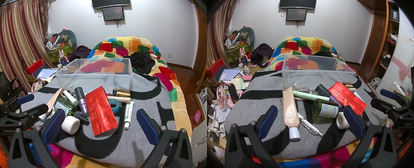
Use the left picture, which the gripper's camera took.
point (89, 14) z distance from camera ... 133.9 centimetres.
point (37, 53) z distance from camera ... 136.4 centimetres.
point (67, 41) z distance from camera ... 166.5 centimetres.
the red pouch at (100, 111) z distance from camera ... 18.4 centimetres.
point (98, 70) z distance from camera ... 40.1 centimetres.
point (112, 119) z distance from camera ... 16.2 centimetres.
